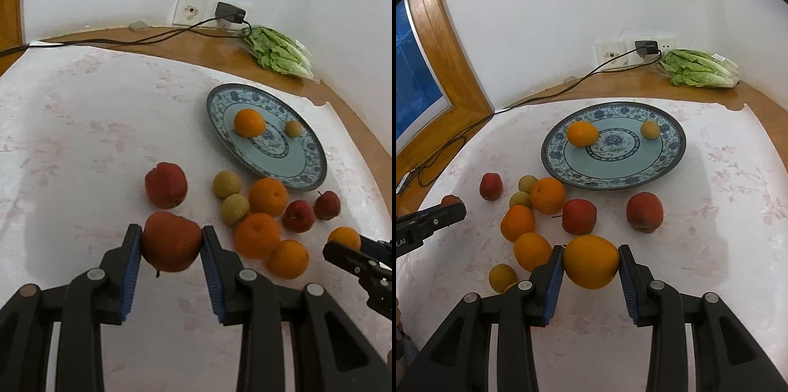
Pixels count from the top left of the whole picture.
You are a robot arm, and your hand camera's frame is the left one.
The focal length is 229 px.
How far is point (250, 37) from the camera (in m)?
0.426
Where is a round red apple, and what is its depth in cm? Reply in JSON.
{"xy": [172, 240], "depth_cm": 10.3}
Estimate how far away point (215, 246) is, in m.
0.097
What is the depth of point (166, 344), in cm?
11.6
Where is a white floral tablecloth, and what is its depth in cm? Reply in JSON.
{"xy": [49, 127], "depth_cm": 19.5}
